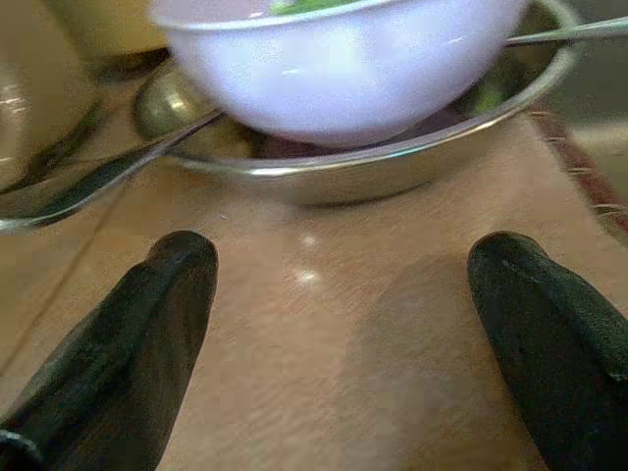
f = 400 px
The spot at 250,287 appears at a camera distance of 12.5 cm.
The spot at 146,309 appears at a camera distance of 6.5 cm.
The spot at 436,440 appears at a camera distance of 8.5 cm.
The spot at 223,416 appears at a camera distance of 9.8 cm.
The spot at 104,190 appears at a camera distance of 11.8 cm.
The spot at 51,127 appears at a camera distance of 20.0 cm.
